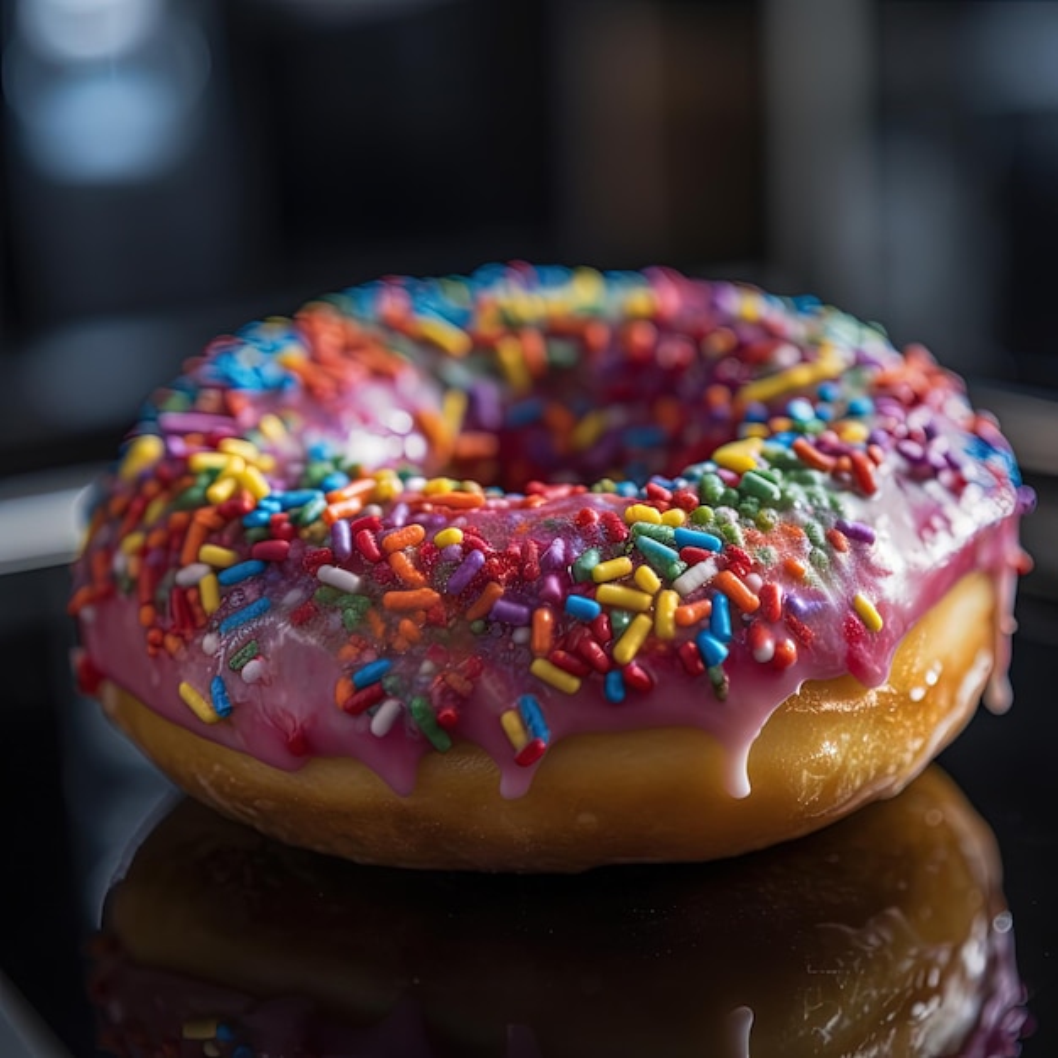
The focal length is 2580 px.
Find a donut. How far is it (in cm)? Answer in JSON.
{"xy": [551, 568], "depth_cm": 22.9}
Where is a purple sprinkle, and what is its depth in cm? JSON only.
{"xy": [196, 423], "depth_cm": 26.2}
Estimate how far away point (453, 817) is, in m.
0.230
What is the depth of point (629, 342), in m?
0.290
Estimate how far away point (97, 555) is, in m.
0.255
